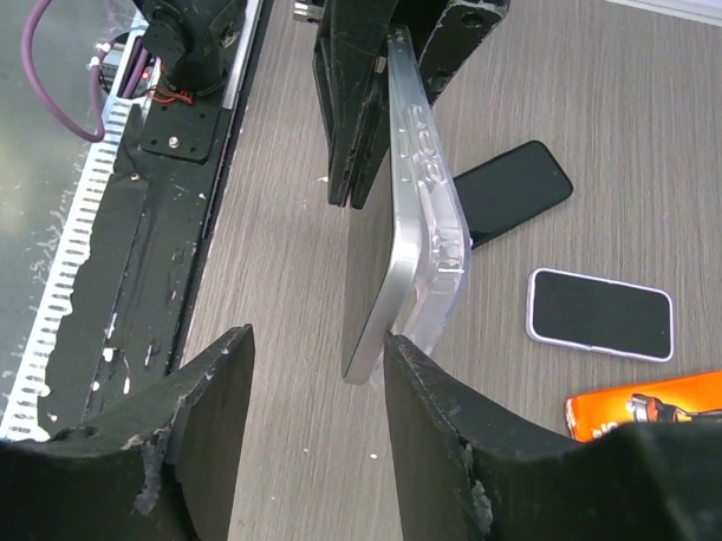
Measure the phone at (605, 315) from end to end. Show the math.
Physical size: about 15.2 cm
Edges: (529, 302), (672, 328)
Size in pixels = sqrt((672 - 529)^2 + (328 - 302)^2) = 145 px
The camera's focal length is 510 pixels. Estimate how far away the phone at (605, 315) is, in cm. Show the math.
Depth = focal length * physical size / size in pixels = 510 * 15.2 / 145 = 53.5 cm
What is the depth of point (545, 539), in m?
0.048
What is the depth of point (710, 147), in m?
0.591
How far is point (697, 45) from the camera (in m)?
0.628
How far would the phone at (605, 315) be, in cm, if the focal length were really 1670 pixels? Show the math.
Depth = focal length * physical size / size in pixels = 1670 * 15.2 / 145 = 175.1 cm
